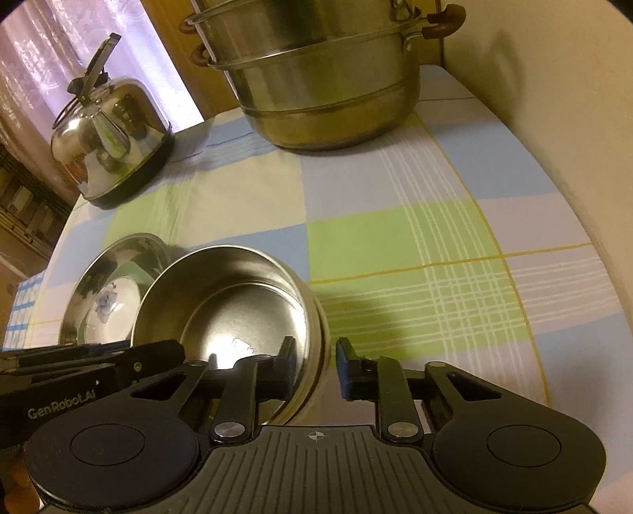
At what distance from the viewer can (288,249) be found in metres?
0.284

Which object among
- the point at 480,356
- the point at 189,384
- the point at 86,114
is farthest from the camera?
the point at 86,114

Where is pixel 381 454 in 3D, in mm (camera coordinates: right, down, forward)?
(13, 36, 49)

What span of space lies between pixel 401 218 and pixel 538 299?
0.148 m

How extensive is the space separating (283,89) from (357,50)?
89 millimetres

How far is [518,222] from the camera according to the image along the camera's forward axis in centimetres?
23.3

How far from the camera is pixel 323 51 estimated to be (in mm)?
226

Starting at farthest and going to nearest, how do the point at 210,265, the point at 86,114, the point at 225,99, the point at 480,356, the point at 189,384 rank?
the point at 225,99 > the point at 86,114 > the point at 480,356 > the point at 210,265 > the point at 189,384

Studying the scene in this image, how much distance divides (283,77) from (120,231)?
0.341 m

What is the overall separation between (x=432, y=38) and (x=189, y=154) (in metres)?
0.417

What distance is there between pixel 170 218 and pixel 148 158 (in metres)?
0.153

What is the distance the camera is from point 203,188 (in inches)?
15.10

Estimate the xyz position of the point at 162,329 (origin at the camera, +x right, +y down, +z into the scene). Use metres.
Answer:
(-0.091, 0.035, 0.159)

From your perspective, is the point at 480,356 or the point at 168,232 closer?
the point at 480,356

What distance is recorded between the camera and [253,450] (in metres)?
0.050

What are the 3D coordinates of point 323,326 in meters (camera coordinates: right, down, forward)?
(0.005, 0.026, 0.138)

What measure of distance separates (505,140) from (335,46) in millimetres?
239

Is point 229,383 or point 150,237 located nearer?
point 229,383

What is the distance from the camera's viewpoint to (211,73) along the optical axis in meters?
0.441

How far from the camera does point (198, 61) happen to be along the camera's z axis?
334mm

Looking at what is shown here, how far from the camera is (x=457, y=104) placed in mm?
351

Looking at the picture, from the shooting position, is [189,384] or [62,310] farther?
[62,310]

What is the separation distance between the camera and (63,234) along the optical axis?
468 millimetres
